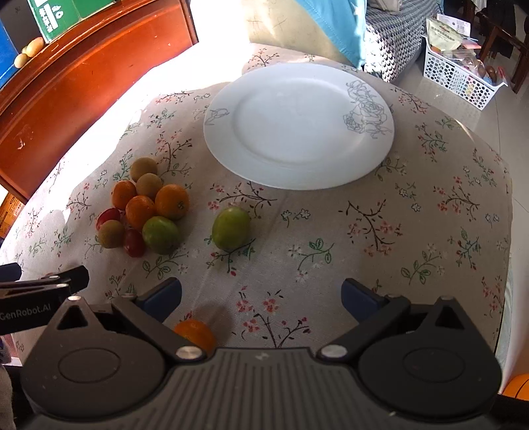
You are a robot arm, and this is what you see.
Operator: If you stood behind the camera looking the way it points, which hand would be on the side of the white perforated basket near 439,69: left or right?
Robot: right
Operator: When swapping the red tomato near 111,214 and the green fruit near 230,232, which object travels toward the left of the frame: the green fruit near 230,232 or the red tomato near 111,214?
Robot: the green fruit
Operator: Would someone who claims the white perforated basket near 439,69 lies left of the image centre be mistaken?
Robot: yes
